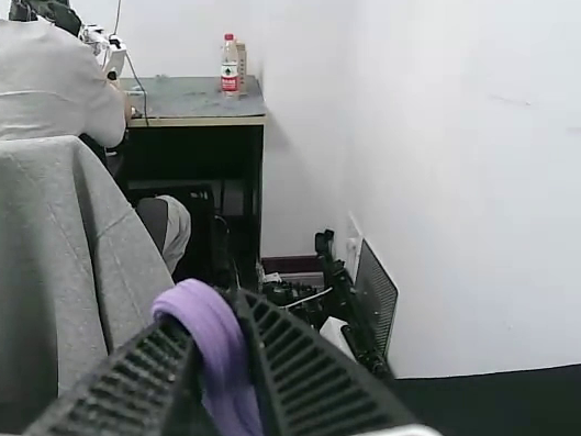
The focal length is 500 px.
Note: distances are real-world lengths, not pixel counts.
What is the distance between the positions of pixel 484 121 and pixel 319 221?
1115mm

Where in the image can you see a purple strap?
(196,315)

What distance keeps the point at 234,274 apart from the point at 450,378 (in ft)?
4.810

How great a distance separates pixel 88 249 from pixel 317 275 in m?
1.393

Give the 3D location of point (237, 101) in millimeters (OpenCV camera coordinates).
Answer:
(-180, -397, 1675)

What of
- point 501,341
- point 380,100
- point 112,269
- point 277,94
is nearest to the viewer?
point 112,269

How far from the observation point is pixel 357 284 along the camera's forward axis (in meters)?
1.599

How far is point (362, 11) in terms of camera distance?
1462 mm

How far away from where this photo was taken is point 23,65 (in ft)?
2.634

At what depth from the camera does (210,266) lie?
189.6 centimetres

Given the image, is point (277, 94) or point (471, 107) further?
point (277, 94)

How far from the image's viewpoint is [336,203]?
6.103ft

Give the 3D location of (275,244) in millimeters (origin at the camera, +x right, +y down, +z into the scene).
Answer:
(-62, 105, 1981)

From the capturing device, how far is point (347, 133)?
1.679 m

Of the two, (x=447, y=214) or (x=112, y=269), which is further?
(x=447, y=214)

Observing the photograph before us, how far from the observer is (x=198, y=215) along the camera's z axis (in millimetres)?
1804

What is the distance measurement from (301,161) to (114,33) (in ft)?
2.688

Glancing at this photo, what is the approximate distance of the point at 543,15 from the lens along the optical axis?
0.692 metres
